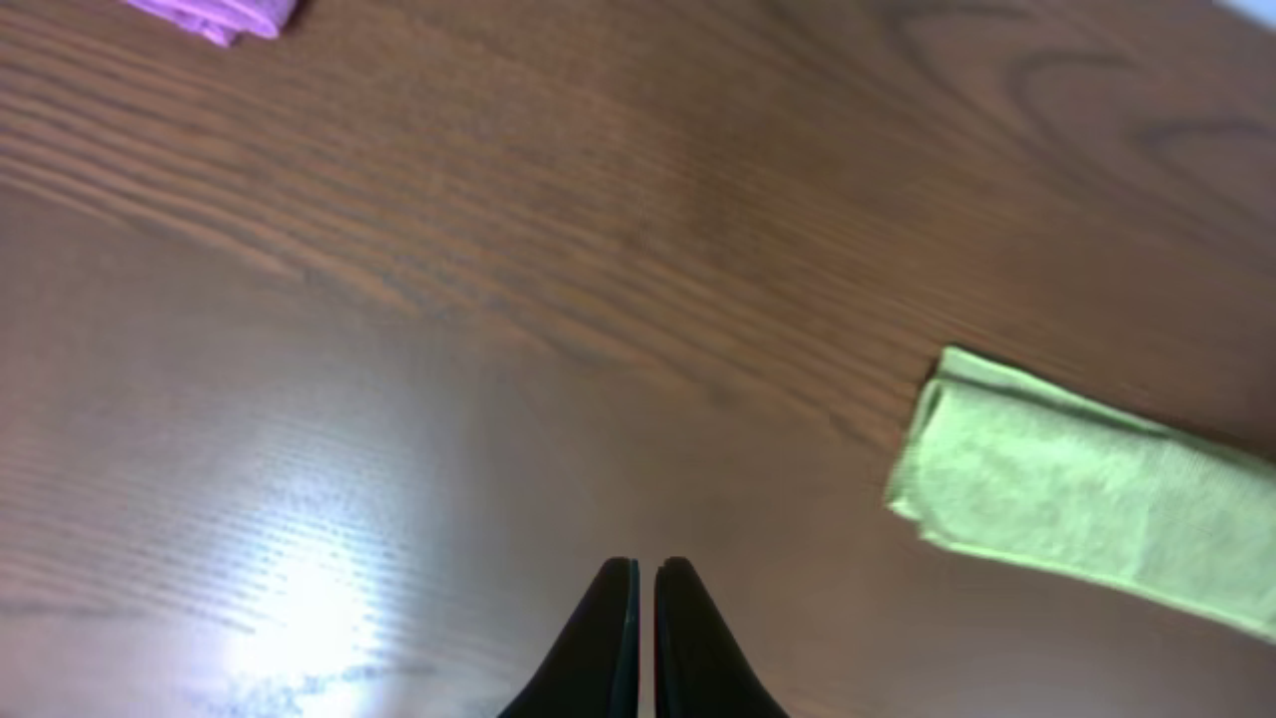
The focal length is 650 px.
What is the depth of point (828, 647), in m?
0.396
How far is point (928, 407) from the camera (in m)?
0.400
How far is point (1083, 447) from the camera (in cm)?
42.6
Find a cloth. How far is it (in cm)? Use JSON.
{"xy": [1043, 481], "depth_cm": 42.1}
